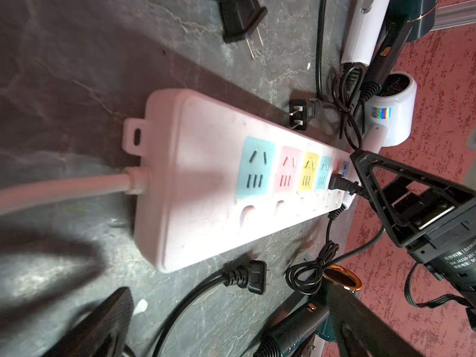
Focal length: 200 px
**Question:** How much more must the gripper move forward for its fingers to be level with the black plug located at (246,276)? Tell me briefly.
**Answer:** The black plug located at (246,276) is 6.5 centimetres ahead.

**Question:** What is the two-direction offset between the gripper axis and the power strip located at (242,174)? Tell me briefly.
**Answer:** It needs 0.7 centimetres to the right and 3.8 centimetres up.

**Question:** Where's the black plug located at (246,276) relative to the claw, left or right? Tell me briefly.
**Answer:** Easy: right.

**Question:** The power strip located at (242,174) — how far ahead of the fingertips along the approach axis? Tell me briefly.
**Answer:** About 4.4 centimetres, forward only.

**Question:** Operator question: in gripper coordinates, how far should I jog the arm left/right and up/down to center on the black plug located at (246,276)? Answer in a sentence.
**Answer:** Move the gripper 1.5 centimetres to the right and 6.7 centimetres down.

